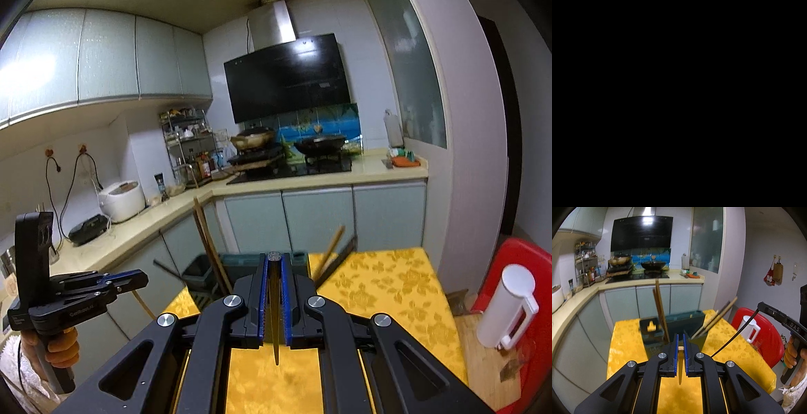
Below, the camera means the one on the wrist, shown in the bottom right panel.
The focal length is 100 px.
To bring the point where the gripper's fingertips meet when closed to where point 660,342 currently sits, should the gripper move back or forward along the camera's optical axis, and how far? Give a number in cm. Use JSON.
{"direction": "forward", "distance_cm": 12.3}

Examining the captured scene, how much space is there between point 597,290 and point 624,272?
357 millimetres

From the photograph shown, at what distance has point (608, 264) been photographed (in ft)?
3.36

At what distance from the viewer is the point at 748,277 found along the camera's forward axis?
1666 millimetres

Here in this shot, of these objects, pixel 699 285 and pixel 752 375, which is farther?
pixel 699 285

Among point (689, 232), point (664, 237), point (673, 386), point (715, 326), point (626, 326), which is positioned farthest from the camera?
point (689, 232)

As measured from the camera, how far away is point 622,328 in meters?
0.45

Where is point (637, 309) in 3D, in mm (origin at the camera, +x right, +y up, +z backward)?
(-473, 37, -1034)

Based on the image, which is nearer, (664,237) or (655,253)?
(664,237)

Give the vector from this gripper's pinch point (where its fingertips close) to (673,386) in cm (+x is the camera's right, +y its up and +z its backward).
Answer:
(-1.9, -20.0, -12.0)

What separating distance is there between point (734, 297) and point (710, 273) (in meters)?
0.39

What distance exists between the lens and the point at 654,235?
3.236 feet

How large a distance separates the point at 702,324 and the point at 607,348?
44.60 inches

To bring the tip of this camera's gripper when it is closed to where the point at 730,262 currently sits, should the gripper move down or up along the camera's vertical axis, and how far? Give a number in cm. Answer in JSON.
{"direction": "up", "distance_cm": 52.5}

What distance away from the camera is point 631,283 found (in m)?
0.87

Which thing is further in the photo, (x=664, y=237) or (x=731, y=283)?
(x=664, y=237)

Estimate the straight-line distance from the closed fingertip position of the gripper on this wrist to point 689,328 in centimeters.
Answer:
20.5

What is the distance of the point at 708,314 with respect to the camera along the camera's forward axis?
0.64 meters

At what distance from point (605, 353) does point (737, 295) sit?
8.920ft

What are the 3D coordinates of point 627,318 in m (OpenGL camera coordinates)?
(-0.610, -0.069, -1.054)

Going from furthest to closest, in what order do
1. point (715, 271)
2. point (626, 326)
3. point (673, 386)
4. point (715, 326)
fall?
point (715, 271)
point (715, 326)
point (626, 326)
point (673, 386)

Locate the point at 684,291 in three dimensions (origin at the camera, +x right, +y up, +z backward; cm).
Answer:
(6.0, 24.0, -109.9)

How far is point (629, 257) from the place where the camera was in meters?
0.92

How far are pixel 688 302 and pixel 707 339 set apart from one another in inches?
31.16

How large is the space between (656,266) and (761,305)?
1112 millimetres

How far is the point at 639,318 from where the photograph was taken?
109.7cm

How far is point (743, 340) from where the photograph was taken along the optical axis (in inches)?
17.23
